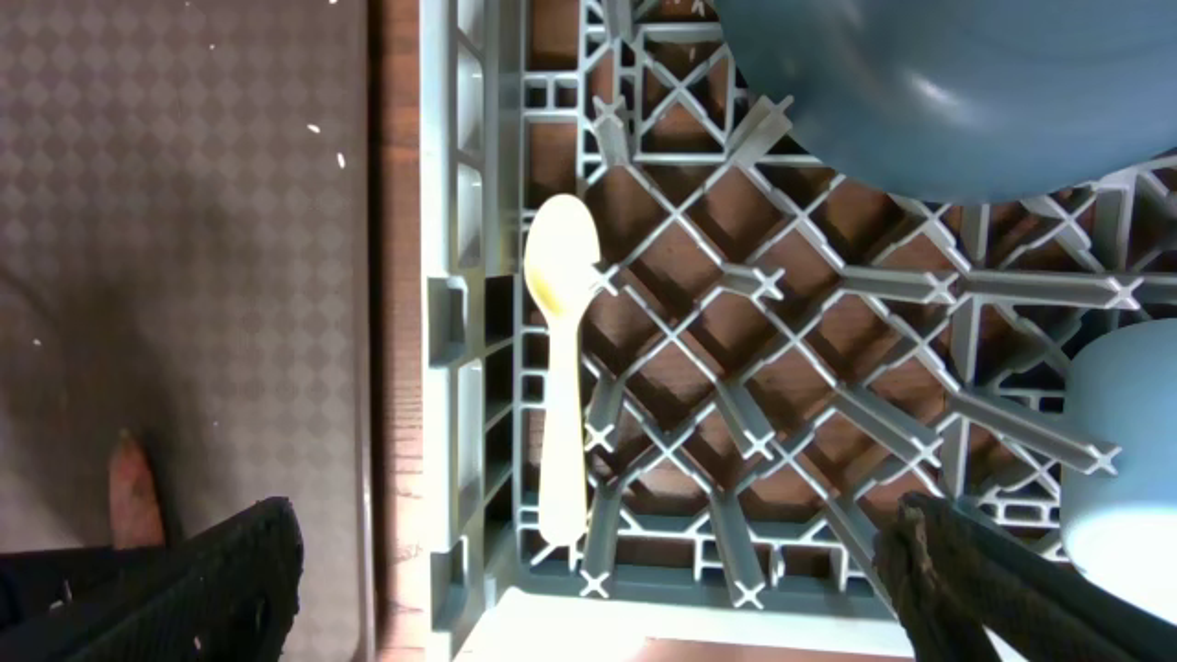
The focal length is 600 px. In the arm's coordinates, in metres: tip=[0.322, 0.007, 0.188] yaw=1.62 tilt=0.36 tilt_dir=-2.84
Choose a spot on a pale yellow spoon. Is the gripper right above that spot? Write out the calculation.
Pale yellow spoon: pixel (559, 368)
Spot straight below the gripper: (621, 376)
Error right in the picture ≈ -0.027 m
Error up in the picture ≈ 0.003 m
Picture right, in the arm's axes = (cos(yaw), sin(yaw)) = (cos(1.62), sin(1.62)) = (-0.049, 0.999)
Picture up, in the arm's axes = (-sin(yaw), cos(yaw)) = (-0.999, -0.049)
Move = error right · picture right + error up · picture up = -0.027 · (-0.049, 0.999) + 0.003 · (-0.999, -0.049) = (-0.002, -0.027) m
Goal = tip + move = (0.322, 0.007) + (-0.002, -0.027) = (0.320, -0.020) m
Distance to move = √((-0.002)² + (-0.027)²) = 0.027 m
Lined up (within 0.02 m)? 0.027 ≥ 0.02, so no
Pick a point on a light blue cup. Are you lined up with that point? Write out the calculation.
Light blue cup: pixel (1131, 442)
Spot straight below the gripper: (621, 376)
Error right in the picture ≈ 0.165 m
Error up in the picture ≈ -0.008 m
Picture right, in the arm's axes = (cos(yaw), sin(yaw)) = (cos(1.62), sin(1.62)) = (-0.049, 0.999)
Picture up, in the arm's axes = (-sin(yaw), cos(yaw)) = (-0.999, -0.049)
Move = error right · picture right + error up · picture up = 0.165 · (-0.049, 0.999) + (-0.008) · (-0.999, -0.049) = (0.000, 0.165) m
Goal = tip + move = (0.322, 0.007) + (0.000, 0.165) = (0.322, 0.172) m
Distance to move = √(0.000² + 0.165²) = 0.165 m
Lined up (within 0.02 m)? 0.165 ≥ 0.02, so no
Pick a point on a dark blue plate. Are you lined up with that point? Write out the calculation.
Dark blue plate: pixel (920, 92)
Spot straight below the gripper: (621, 376)
Error right in the picture ≈ 0.091 m
Error up in the picture ≈ 0.099 m
Picture right, in the arm's axes = (cos(yaw), sin(yaw)) = (cos(1.62), sin(1.62)) = (-0.049, 0.999)
Picture up, in the arm's axes = (-sin(yaw), cos(yaw)) = (-0.999, -0.049)
Move = error right · picture right + error up · picture up = 0.091 · (-0.049, 0.999) + 0.099 · (-0.999, -0.049) = (-0.103, 0.086) m
Goal = tip + move = (0.322, 0.007) + (-0.103, 0.086) = (0.219, 0.093) m
Distance to move = √((-0.103)² + 0.086²) = 0.134 m
Lined up (within 0.02 m)? 0.134 ≥ 0.02, so no
